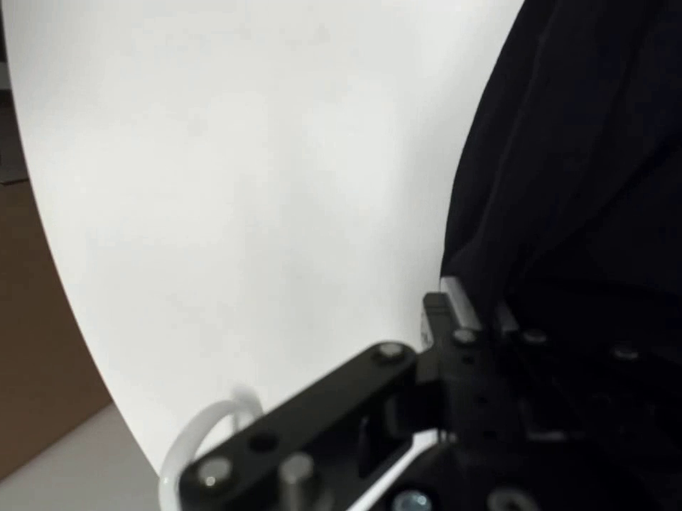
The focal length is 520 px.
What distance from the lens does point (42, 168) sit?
0.36 metres

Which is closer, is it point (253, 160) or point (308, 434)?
point (308, 434)

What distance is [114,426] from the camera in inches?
45.83

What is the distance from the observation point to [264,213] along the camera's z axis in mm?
299

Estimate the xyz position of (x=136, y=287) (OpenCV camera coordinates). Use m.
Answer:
(-0.137, 0.022, 0.357)

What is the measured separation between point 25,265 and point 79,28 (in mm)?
872

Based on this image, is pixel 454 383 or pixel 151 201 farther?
pixel 151 201

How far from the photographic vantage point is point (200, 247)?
32.5cm

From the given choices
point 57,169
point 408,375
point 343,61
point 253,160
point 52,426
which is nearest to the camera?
point 408,375

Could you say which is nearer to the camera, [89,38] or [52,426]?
[89,38]

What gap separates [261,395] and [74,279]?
0.16 meters

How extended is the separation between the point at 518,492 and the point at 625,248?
17.0 centimetres

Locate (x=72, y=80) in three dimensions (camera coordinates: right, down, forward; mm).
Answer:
(-162, -106, 327)

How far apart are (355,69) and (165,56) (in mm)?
114

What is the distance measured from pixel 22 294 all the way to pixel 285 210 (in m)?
0.95

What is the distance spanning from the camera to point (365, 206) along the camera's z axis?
0.27 meters

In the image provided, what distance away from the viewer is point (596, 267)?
0.702 ft

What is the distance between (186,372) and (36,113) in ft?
0.63

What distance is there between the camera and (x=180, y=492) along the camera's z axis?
0.269 feet

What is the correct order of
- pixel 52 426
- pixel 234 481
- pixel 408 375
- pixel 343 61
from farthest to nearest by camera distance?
pixel 52 426 → pixel 343 61 → pixel 408 375 → pixel 234 481

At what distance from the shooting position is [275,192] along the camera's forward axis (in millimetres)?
292

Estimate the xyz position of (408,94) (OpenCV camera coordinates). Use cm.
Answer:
(3.2, -7.7, 24.6)

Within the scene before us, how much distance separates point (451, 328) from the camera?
0.463 feet
